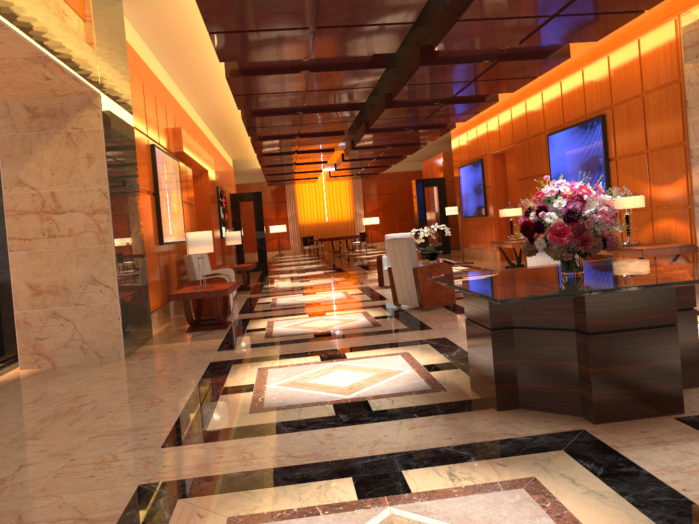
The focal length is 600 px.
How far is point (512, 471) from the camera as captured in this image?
2.75 metres

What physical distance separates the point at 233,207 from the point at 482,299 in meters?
15.9

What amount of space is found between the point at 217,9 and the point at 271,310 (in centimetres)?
485

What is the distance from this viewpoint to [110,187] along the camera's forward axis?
6.24m

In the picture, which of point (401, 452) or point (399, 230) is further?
point (399, 230)

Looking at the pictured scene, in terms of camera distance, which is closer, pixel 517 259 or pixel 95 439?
pixel 95 439

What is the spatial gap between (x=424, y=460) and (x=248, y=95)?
7.28 metres

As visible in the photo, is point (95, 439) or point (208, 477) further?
point (95, 439)

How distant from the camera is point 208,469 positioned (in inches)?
122

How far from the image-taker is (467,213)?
16.7m

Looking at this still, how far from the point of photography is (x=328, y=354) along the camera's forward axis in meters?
5.64

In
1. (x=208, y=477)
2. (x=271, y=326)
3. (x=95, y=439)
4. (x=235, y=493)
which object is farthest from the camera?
(x=271, y=326)

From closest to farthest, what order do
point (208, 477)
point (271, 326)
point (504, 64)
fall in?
point (208, 477)
point (271, 326)
point (504, 64)

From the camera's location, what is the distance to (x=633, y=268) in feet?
13.0

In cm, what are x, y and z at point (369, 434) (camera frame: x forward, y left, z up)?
(340, -11, -111)

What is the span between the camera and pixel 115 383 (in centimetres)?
518

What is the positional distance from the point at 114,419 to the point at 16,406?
1.14 metres

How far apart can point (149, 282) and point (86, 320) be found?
5.56ft

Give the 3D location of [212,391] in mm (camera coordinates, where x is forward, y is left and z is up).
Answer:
(4652, 1053, -1181)

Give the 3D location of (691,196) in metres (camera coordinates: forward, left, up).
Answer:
(7.66, -4.33, 0.52)

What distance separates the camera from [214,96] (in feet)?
42.4

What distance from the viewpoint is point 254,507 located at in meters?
2.62

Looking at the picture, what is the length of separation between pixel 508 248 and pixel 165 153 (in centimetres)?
879
